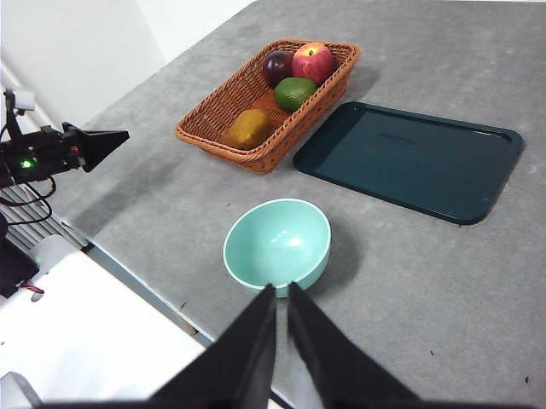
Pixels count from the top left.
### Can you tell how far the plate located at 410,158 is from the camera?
51.2 centimeters

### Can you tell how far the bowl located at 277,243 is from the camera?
46.2 centimeters

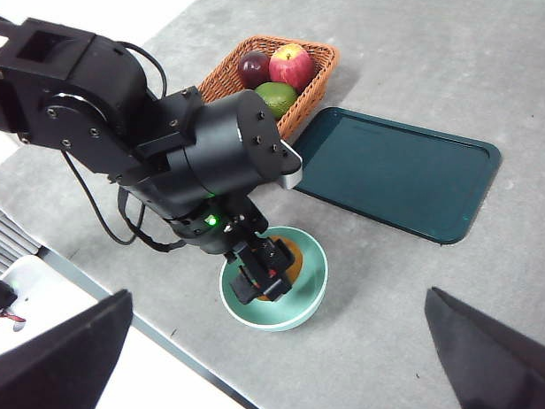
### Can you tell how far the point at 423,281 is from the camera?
43.9 centimeters

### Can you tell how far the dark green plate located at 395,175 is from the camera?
52.8 centimeters

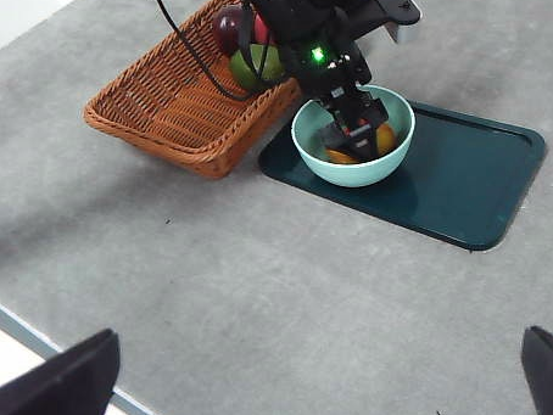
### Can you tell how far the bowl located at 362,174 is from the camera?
51.0 centimeters

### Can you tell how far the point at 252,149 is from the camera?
62.2 centimeters

